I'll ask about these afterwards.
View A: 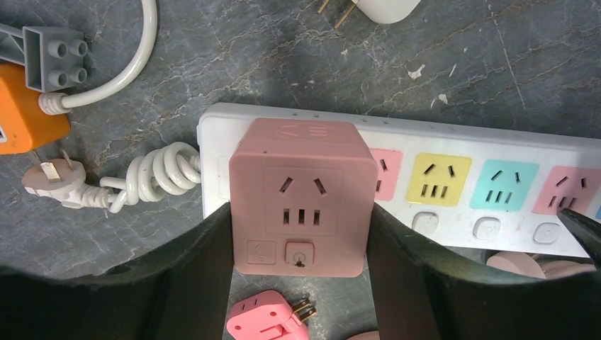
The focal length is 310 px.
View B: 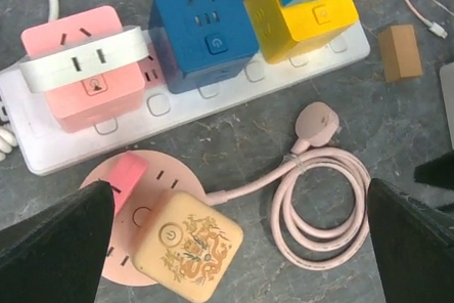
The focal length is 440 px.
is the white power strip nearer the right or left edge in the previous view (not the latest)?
Right.
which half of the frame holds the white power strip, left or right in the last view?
Left.
